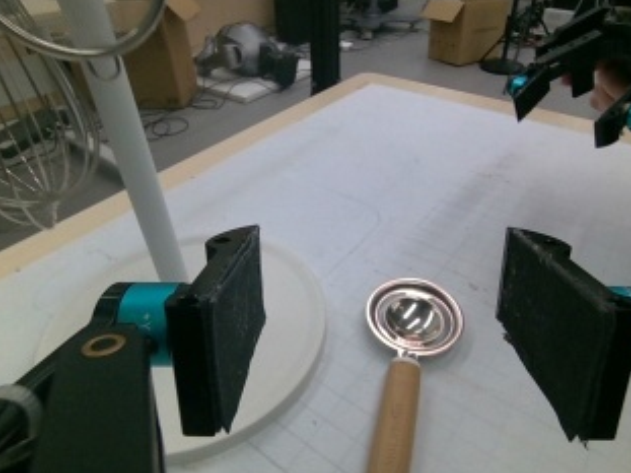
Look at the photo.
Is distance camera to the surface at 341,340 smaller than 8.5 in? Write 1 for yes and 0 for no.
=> 0
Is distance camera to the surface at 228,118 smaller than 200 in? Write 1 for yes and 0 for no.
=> 1
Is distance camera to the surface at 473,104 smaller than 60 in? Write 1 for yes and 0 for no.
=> 1
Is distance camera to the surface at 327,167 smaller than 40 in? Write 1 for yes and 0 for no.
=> 1
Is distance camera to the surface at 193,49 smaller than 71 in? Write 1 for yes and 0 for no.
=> 0
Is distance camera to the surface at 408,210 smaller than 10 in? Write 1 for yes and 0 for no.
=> 0
